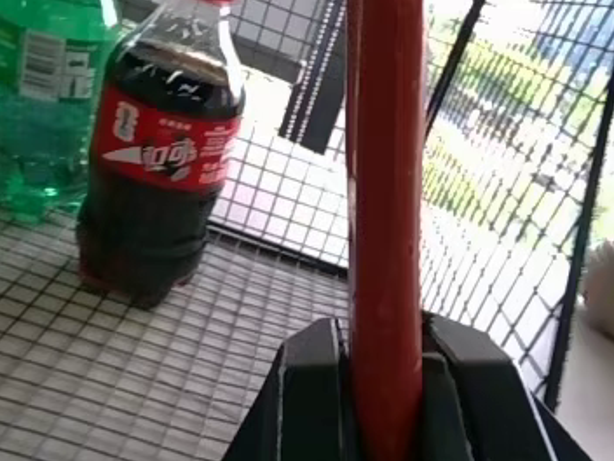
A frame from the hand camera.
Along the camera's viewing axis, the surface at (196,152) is 28.4 cm out.
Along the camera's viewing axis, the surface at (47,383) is 25.3 cm out.
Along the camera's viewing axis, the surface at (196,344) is 30.7 cm out.
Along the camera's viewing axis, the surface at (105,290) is 32.1 cm out.
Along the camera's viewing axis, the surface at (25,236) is 33.7 cm out.
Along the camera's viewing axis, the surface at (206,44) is 28.2 cm out.
